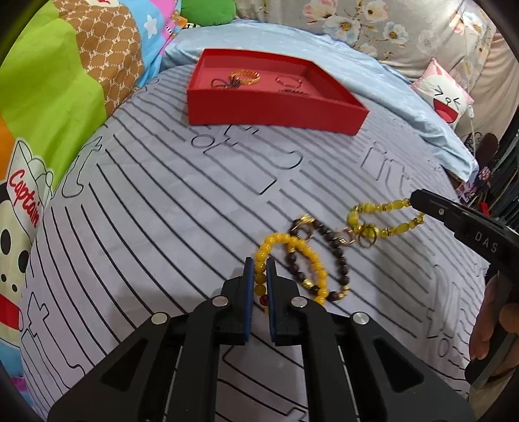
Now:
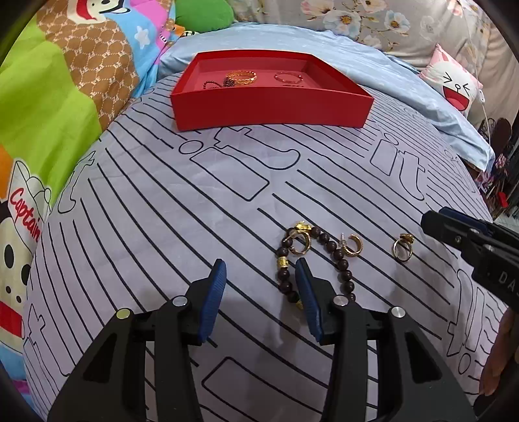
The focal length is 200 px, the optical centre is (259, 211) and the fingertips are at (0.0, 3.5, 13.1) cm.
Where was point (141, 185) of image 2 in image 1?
[156, 174]
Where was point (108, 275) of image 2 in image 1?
[125, 260]
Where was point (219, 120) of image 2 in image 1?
[229, 118]
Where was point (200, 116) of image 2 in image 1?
[213, 113]
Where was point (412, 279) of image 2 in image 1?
[395, 269]
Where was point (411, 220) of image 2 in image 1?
[395, 220]
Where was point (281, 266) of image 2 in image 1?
[289, 251]
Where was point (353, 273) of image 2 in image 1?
[346, 260]
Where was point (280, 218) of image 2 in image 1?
[287, 211]
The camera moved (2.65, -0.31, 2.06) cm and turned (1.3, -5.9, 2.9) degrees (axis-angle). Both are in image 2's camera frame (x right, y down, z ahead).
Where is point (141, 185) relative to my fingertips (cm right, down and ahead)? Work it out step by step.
Match in image 1: (156, 174)
Lens distortion: too large to triangulate
Depth: about 15.9 cm
Right of the camera: about -10.7 cm
Down from the camera: about -2.3 cm
From the fingertips = (right, down, depth) - fingertips = (-10.7, -2.3, 15.9) - (0.0, 3.5, 13.1) = (-10.7, -5.8, 2.8) cm
Would the fingertips close on that exact spot? no
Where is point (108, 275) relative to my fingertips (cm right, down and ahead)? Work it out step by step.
Match in image 1: (125, 260)
Lens distortion: too large to triangulate
Depth: about 11.3 cm
Right of the camera: about -11.4 cm
Down from the camera: about 4.8 cm
From the fingertips = (right, down, depth) - fingertips = (-11.4, 4.8, 11.3) - (0.0, 3.5, 13.1) = (-11.4, 1.3, -1.8) cm
Would the fingertips close on that exact spot? no
